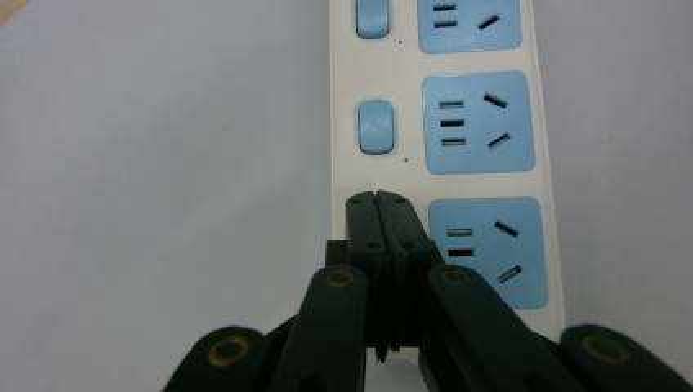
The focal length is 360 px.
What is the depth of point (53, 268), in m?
0.158
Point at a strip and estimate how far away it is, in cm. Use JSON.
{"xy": [478, 123], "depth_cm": 11.8}
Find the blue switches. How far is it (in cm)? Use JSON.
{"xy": [376, 124], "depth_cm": 12.0}
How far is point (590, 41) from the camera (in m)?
0.151
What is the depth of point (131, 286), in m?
0.153
